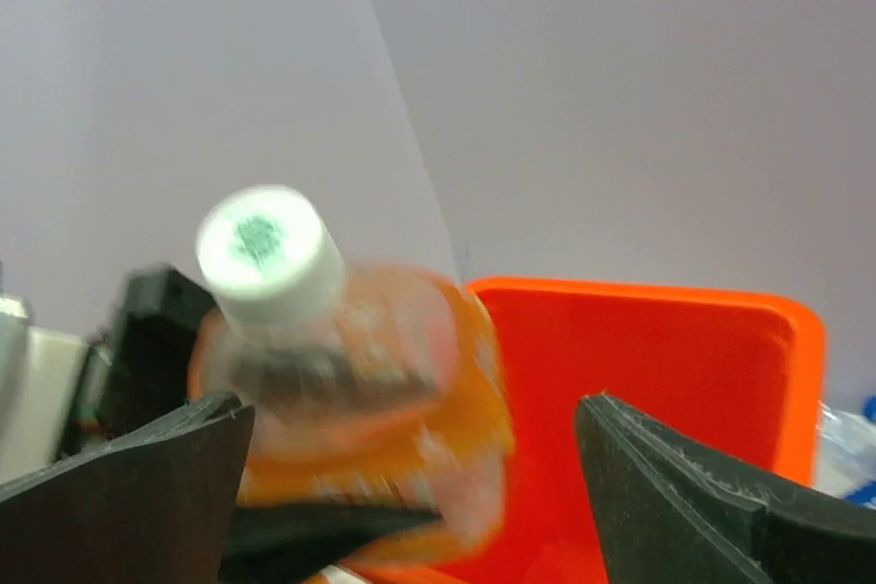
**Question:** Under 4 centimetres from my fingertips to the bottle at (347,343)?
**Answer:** yes

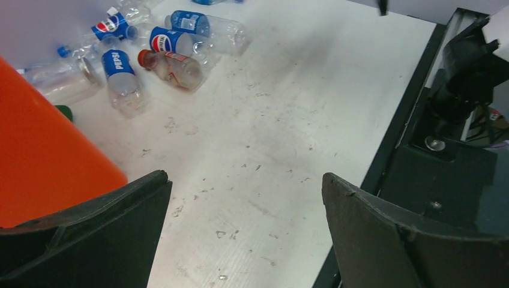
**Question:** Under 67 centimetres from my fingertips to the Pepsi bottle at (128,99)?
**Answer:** yes

